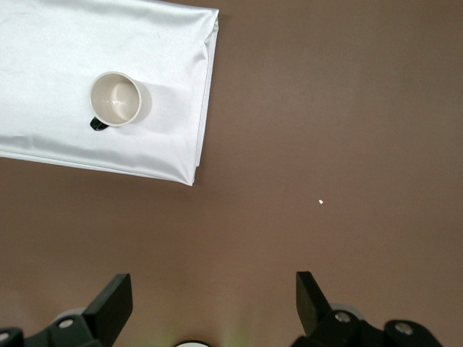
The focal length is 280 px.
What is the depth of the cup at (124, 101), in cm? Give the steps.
Real size ≈ 11.3 cm
Opposite edges: (90, 101), (151, 101)
Size in the image = 151 - 90 = 61 px
Depth = focal length · real size / size in the image = 280 · 11.3 / 61 = 51.9 cm
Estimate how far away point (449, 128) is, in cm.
57.2
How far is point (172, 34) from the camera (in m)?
0.541
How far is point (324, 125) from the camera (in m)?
0.576
